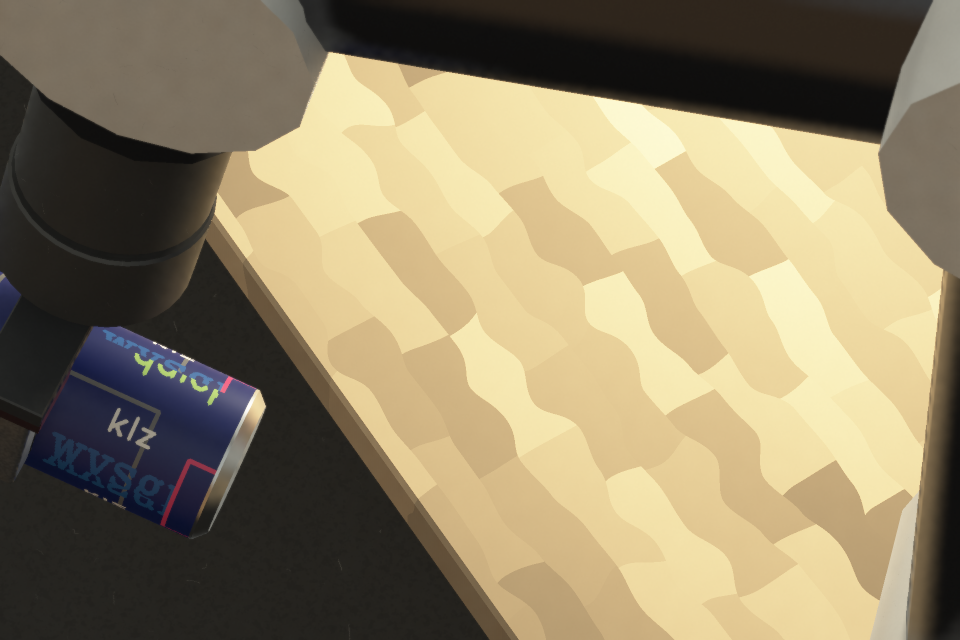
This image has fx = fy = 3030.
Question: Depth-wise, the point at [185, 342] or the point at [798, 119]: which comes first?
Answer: point at [798, 119]

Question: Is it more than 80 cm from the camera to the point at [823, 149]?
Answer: Yes.

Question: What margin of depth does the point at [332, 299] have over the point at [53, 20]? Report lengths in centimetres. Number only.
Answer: 45.3

